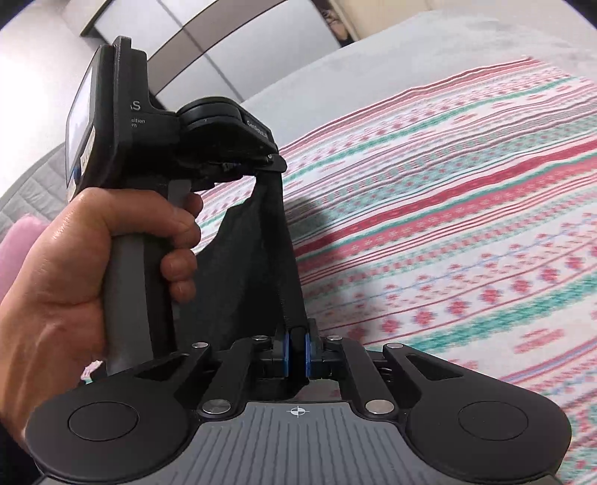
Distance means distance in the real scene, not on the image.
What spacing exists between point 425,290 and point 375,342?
5.8 cm

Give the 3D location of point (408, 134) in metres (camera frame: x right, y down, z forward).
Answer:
(0.152, -0.174, 0.348)

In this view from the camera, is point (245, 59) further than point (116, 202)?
Yes

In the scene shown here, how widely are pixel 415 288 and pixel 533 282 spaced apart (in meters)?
0.099

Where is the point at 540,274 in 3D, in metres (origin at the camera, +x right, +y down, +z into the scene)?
(0.182, 0.013, 0.153)

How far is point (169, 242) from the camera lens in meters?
0.148

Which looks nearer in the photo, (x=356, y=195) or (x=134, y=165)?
(x=134, y=165)

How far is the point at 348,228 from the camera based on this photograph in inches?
11.73

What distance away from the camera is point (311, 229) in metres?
0.331

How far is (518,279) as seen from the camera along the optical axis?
0.163 meters

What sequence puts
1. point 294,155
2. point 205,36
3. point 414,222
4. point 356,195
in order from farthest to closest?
point 205,36, point 294,155, point 356,195, point 414,222

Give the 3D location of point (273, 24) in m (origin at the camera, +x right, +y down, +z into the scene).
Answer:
(-0.175, -1.508, 1.332)

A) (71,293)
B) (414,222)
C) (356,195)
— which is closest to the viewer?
(71,293)

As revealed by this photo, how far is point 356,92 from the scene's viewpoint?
1.794ft

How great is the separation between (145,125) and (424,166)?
28.5 cm

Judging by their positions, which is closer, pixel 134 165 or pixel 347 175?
pixel 134 165

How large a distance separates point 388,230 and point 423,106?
0.882 feet

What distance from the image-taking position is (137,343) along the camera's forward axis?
119mm

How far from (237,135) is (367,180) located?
0.718 feet

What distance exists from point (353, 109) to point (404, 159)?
248 mm

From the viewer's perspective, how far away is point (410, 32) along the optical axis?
2.412ft

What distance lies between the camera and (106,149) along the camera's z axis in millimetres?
102

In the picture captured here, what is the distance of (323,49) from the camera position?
145.1cm
